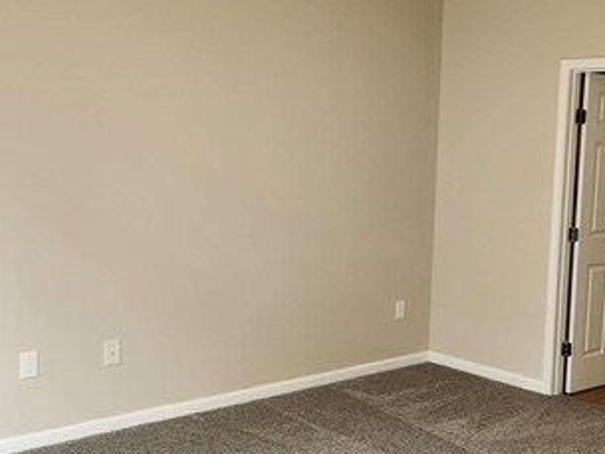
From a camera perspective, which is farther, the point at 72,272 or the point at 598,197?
the point at 598,197

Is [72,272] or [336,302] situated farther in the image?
[336,302]

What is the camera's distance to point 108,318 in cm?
419

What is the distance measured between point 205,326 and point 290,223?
788 millimetres

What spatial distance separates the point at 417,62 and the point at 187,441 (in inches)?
111

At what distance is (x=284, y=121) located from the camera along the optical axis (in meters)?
4.74

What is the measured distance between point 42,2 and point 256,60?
3.80 ft

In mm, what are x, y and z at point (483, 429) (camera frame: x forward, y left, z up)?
(4213, -969, -1091)

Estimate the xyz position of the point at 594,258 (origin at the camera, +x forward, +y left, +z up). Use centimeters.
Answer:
(485, -183, -20)

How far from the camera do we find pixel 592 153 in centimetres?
473

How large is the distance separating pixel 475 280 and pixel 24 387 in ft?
9.16

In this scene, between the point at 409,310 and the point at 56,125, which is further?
the point at 409,310

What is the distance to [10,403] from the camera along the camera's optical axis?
12.9 feet

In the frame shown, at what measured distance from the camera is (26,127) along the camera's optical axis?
153 inches

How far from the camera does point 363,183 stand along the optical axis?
5151 mm

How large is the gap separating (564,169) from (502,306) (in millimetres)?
998

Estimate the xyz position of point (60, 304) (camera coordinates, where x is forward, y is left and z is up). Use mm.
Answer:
(4039, 1127, -371)

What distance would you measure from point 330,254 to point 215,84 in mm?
1263

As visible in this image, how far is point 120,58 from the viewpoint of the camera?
4.12 meters

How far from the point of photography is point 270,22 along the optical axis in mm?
4618

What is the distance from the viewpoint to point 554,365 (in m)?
4.82
